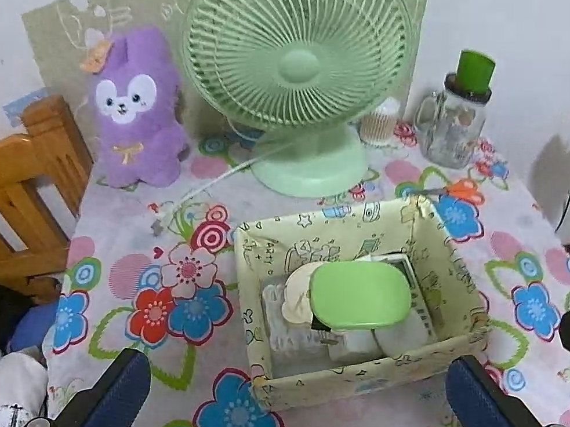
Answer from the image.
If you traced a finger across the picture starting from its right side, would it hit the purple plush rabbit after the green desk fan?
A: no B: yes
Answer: B
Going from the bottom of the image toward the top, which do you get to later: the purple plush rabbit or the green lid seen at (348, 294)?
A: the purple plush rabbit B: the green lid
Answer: A
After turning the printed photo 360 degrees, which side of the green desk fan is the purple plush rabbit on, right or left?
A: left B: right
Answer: A
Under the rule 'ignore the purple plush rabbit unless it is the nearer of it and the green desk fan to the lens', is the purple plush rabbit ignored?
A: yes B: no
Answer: A
